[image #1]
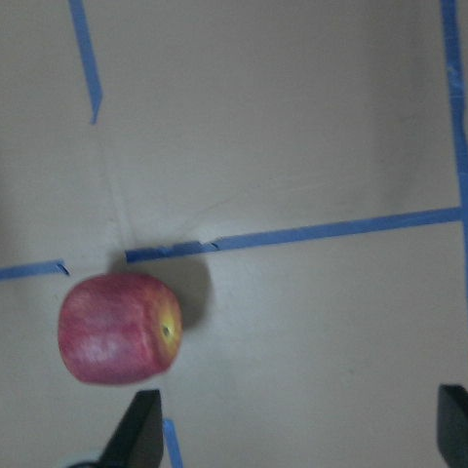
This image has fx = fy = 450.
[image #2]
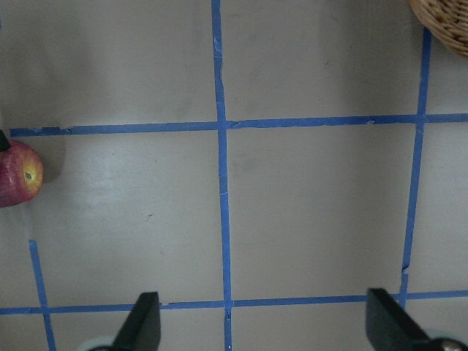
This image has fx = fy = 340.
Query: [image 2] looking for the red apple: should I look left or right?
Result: Left
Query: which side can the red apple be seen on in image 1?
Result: Left
